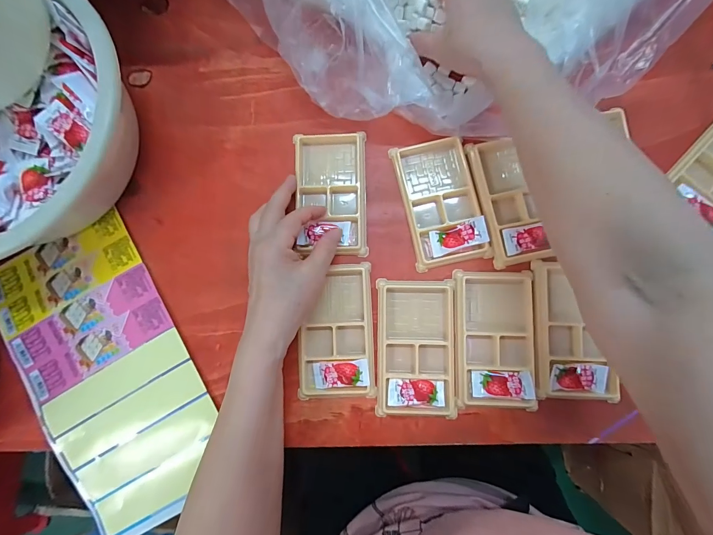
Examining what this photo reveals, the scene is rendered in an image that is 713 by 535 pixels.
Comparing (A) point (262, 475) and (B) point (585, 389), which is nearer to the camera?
(A) point (262, 475)

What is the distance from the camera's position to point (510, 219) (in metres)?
0.35

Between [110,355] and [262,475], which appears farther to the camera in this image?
[110,355]

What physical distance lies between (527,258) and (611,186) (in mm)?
125

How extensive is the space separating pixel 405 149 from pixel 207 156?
0.732ft

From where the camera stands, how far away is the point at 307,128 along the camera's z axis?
377mm

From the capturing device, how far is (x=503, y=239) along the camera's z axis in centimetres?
34.0

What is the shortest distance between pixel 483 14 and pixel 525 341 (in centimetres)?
30.4

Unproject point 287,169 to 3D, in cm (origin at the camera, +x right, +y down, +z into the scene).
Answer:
(-8.0, -11.3, 38.0)

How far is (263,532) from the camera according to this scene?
27.3 centimetres

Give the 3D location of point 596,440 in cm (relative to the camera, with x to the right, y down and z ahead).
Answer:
(23.7, 17.1, 32.6)

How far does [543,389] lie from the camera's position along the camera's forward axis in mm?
326

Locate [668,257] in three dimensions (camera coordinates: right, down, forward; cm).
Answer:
(18.8, -0.6, 19.9)

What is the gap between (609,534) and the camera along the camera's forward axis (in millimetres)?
856

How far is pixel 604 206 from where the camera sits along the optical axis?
0.22 m

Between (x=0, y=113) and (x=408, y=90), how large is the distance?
393mm

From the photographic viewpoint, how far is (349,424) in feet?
1.11

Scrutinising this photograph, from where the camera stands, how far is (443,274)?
13.84 inches

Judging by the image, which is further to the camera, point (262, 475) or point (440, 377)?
point (440, 377)

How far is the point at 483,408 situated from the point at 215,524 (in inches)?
10.13

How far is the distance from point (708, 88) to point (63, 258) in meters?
0.74

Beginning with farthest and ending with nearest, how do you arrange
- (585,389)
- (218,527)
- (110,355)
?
(110,355) → (585,389) → (218,527)

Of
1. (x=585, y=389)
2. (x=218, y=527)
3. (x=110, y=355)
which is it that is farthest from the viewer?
(x=110, y=355)
